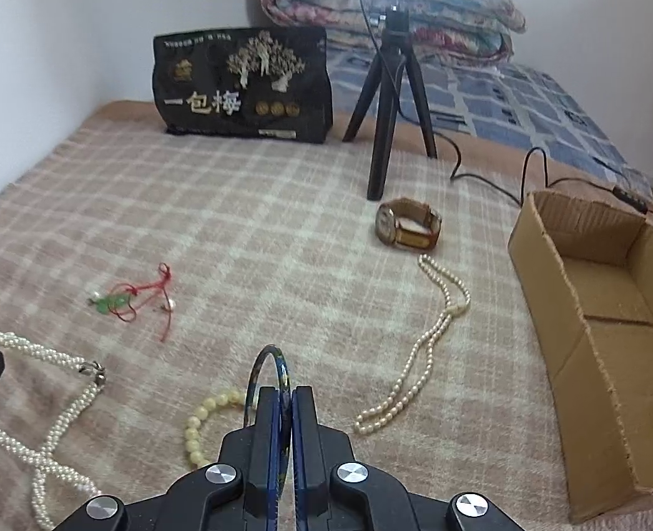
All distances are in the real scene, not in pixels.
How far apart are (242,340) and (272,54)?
1.143ft

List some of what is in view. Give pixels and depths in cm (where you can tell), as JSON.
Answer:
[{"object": "blanket", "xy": [22, 398], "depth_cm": 19.5}, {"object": "long pearl strand", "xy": [424, 346]}, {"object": "thin blue bangle", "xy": [266, 368]}, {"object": "black tripod", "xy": [386, 133], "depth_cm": 37.6}, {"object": "brown-strap watch", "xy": [408, 224]}, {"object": "black printed bag", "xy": [243, 87], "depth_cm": 44.2}]

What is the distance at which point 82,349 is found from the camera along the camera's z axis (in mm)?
231

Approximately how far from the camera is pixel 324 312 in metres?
0.27

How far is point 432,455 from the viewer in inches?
7.73

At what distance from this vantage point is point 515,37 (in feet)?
3.96

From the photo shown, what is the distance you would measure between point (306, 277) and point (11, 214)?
374 mm

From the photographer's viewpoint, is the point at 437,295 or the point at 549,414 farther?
the point at 437,295

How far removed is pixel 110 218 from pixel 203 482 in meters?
0.35

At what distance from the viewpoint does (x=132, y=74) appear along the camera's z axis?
23.95 inches

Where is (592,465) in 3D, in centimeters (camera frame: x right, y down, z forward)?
(15.4, 10.6, 15.6)

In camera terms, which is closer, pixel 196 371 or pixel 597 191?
pixel 196 371

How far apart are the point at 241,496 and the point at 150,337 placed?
8.08 inches

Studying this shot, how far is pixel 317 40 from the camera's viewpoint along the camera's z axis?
1.301 ft

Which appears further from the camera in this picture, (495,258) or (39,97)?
(39,97)

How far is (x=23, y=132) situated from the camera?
0.41 meters

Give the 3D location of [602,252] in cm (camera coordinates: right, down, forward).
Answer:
(28.5, -2.0, 32.1)

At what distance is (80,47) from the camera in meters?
0.46
